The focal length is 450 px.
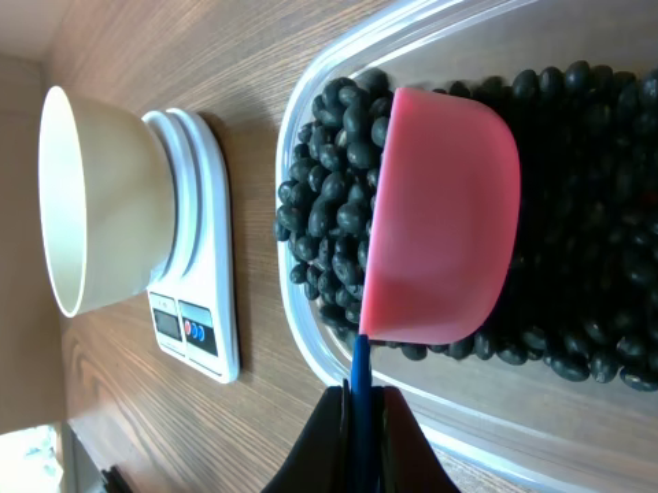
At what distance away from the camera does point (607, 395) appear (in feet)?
0.486

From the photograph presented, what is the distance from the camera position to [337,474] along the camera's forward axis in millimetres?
63

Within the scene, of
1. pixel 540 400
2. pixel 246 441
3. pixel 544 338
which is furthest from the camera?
pixel 246 441

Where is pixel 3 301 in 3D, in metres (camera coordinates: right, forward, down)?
(-0.665, 0.960, 0.114)

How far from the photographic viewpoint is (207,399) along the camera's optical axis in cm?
41.7

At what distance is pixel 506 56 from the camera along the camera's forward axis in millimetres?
167

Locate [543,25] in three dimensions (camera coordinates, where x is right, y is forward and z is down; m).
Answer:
(0.079, 0.156, -0.082)

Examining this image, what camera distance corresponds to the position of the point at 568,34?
0.491 feet

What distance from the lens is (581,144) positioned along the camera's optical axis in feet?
0.399

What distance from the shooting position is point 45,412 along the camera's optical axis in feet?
3.349

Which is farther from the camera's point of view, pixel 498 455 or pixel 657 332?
pixel 498 455

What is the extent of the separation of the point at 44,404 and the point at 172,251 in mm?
911

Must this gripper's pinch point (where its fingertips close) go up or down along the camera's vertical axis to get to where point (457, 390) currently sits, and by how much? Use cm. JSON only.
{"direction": "down", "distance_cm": 3.2}

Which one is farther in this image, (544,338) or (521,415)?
(521,415)

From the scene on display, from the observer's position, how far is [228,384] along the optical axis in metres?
0.382

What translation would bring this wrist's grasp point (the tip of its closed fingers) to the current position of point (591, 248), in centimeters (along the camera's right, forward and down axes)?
(6.9, 2.8, -3.4)

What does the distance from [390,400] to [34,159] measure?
1.120 meters

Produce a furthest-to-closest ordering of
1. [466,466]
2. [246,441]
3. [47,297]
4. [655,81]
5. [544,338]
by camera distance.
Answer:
1. [47,297]
2. [246,441]
3. [466,466]
4. [544,338]
5. [655,81]

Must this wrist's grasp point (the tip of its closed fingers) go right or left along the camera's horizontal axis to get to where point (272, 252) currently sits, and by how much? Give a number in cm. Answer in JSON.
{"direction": "left", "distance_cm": 4.6}

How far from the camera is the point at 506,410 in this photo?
180mm

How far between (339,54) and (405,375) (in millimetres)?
157

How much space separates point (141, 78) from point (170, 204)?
24.6 cm

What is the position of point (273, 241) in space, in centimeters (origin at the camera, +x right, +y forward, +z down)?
(-3.7, 31.0, -0.3)

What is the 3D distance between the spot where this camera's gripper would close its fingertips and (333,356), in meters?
0.061

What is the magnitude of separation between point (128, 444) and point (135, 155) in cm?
50.9

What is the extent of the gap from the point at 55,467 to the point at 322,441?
7.973ft

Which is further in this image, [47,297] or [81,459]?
[81,459]
